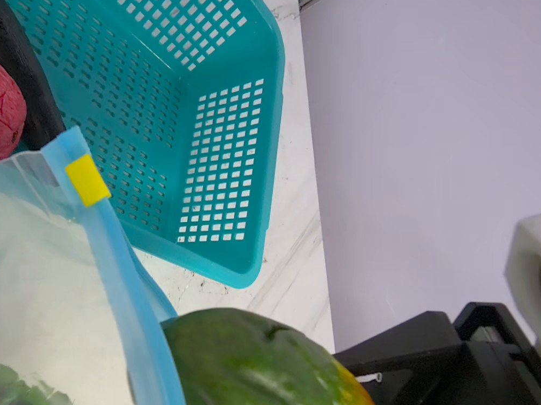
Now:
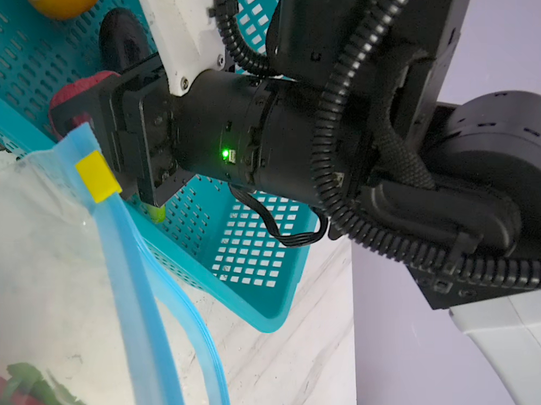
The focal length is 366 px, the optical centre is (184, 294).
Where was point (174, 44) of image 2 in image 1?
moved
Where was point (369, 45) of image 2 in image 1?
moved
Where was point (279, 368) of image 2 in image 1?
hidden
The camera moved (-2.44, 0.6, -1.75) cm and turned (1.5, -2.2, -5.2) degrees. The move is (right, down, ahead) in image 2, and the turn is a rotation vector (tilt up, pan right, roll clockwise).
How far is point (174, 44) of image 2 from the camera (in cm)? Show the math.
In image 1: it moved, so can't triangulate
Estimated depth: about 18.6 cm
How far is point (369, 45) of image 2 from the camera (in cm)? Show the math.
In image 1: it moved, so can't triangulate
Estimated depth: about 13.5 cm
